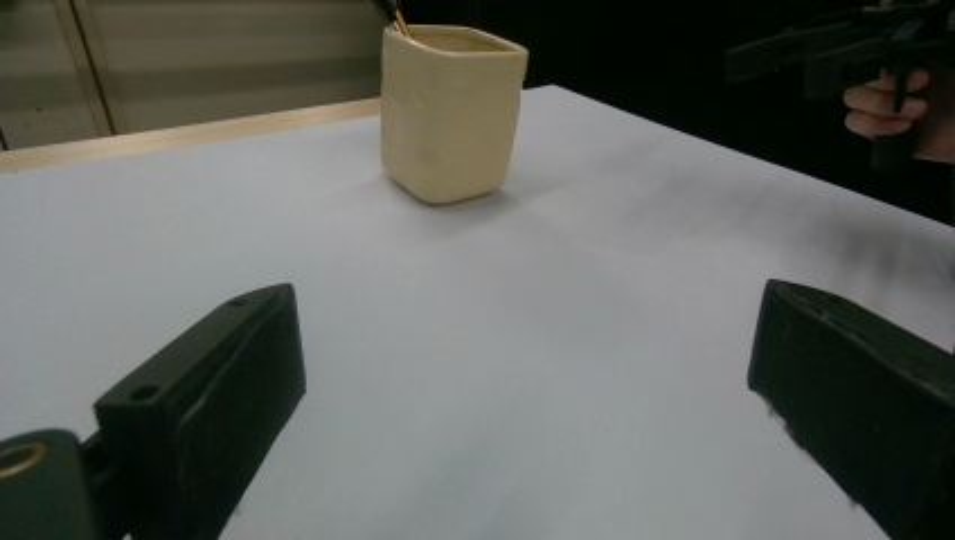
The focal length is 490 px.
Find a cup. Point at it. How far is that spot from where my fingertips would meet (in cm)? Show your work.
Where the fingertips would meet: at (519, 302), depth ≈ 11.4 cm
Cup: at (451, 68), depth ≈ 30.2 cm
Forward = object depth - fingertip depth = 30.2 - 11.4 = 18.8 cm
Right of the fingertips ≈ -2.6 cm
Down from the fingertips ≈ -13.3 cm
Total distance = sqrt(forward^2 + right^2 + down^2) = sqrt(18.8^2 + (-2.6)^2 + (-13.3)^2) = 23.2 cm
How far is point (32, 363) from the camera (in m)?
0.21
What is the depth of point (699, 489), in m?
0.20
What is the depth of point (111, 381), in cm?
20.5
